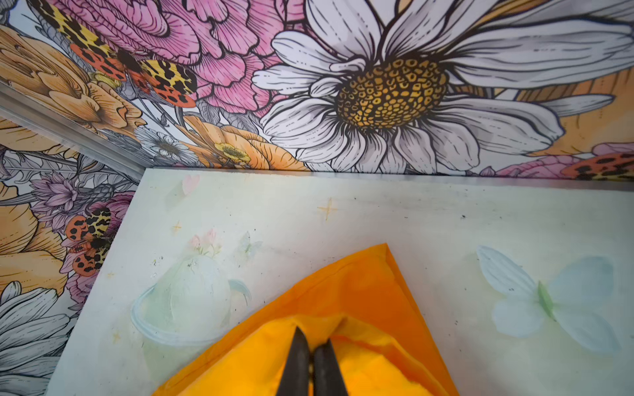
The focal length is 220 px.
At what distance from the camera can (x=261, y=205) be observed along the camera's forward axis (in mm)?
392

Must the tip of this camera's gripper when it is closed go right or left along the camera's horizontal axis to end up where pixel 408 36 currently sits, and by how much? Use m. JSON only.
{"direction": "right", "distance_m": 0.071}

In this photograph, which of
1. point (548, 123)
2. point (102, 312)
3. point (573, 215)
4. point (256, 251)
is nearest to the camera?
point (548, 123)

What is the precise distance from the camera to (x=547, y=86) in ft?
0.55

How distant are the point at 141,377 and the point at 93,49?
0.45m

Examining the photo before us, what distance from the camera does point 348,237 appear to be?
12.36 inches

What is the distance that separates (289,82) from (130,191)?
0.59 m

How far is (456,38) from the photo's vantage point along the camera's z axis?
0.501 ft

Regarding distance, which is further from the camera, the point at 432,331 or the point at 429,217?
the point at 429,217

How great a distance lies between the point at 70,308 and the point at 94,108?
1.416ft

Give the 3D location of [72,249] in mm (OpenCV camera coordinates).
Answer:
(-539, 83, 500)

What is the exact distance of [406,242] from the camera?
0.28 meters

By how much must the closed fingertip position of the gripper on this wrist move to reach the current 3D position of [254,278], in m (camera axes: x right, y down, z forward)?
(-0.088, 0.052, 0.256)

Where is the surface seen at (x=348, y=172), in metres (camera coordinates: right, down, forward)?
(0.060, -0.054, 0.358)

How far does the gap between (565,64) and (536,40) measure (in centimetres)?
3.1

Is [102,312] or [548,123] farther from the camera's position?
[102,312]

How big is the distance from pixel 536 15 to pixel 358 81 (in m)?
0.11

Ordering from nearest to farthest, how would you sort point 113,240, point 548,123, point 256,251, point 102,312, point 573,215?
point 548,123, point 573,215, point 256,251, point 102,312, point 113,240

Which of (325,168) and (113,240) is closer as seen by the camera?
(325,168)

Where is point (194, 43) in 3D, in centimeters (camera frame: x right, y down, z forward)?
(-11.0, -14.6, 20.9)

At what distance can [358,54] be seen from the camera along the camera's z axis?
0.589 ft

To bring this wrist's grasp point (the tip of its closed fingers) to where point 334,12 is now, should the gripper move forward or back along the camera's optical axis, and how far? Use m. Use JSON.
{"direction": "forward", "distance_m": 0.063}

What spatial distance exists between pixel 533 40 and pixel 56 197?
76.3 cm

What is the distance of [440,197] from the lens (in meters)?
0.28

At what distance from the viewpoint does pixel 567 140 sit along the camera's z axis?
8.15 inches

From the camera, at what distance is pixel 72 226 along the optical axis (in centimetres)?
49.8

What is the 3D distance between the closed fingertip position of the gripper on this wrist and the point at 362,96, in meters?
0.20
